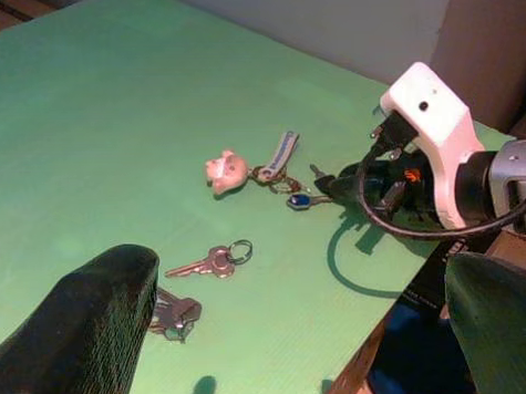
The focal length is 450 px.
Estimate the camera's range to the pink figure charm at (227, 172). I need it in cm.

38 cm

Find the true width of the pink figure charm at (227, 172). I need it in cm.

4 cm

